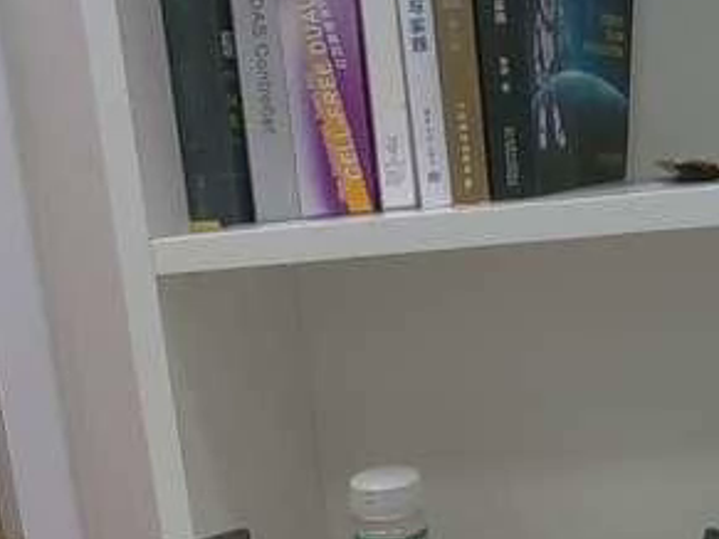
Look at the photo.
What's the depth of the surface at [663, 28] in this frame (m)? Reply in plain English.
Answer: 0.635 metres or so.
Answer this for the image: the surface at [334, 483] closer to the camera than the surface at [117, 216]? Reply YES or NO.
Answer: NO.
From the camera, how far is the surface at [636, 265] (m)? Reply in plain English.
Answer: Depth: 0.659 metres.
Estimate depth: the surface at [374, 77]. (in m) Reply in plain English.
Answer: About 0.505 metres.
Is the surface at [273, 268] more distant from the camera than 1 metre? Reply YES or NO.
Answer: NO.
